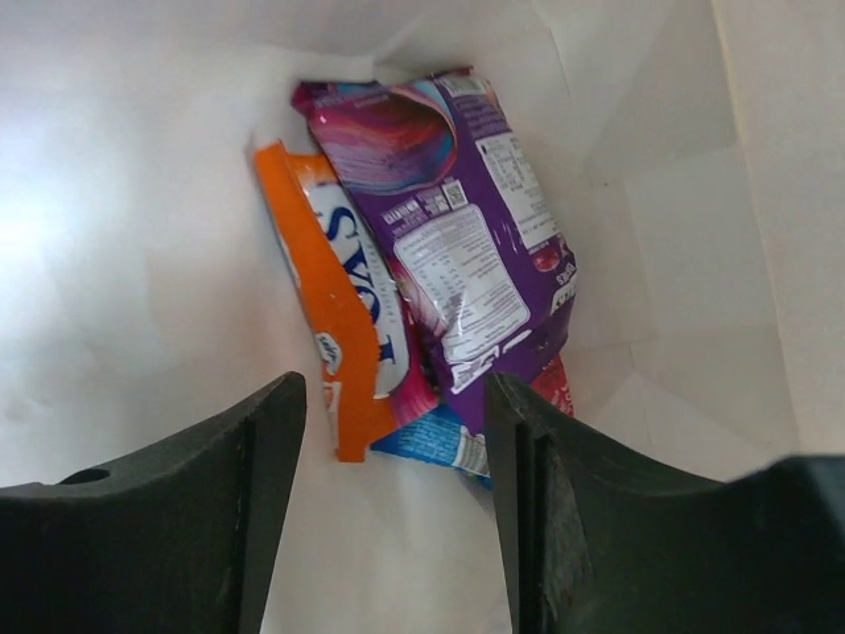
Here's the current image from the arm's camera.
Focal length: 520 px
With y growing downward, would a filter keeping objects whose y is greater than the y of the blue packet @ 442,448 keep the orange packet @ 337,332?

no

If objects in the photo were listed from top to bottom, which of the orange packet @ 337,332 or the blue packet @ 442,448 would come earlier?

the orange packet

